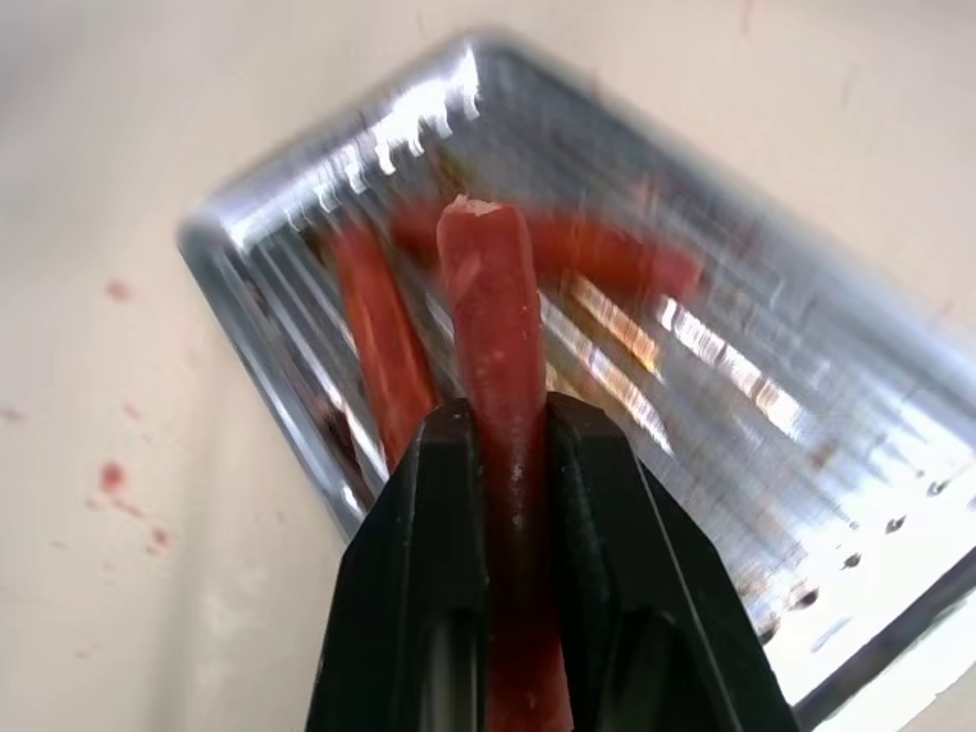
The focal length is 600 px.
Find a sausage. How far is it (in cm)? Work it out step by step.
Pixel: (401, 395)
Edges: (356, 350), (416, 335)
Apparent size = sqrt((416 - 356)^2 + (350 - 335)^2) = 62 px
True size: about 1.6 cm
Depth = focal length * true size / apparent size = 600 * 1.6 / 62 = 15.5 cm
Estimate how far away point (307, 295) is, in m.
0.189
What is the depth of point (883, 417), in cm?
14.4
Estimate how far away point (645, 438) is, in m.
0.154
